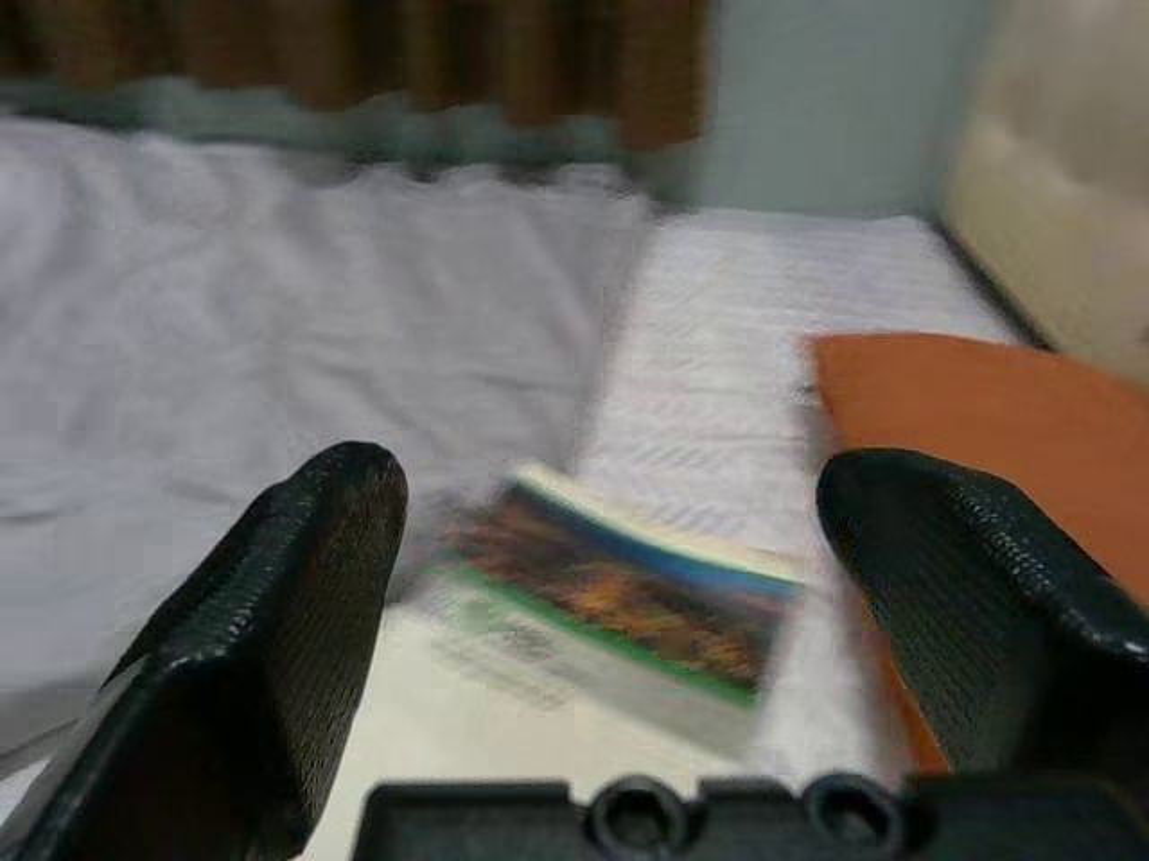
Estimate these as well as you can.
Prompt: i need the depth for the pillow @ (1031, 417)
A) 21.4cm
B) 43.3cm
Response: B

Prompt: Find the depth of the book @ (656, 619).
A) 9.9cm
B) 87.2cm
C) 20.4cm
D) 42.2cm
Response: D

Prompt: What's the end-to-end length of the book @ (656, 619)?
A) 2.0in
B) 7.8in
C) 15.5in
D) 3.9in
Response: B

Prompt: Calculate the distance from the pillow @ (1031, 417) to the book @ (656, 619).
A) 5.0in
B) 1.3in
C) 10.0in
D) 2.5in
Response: C

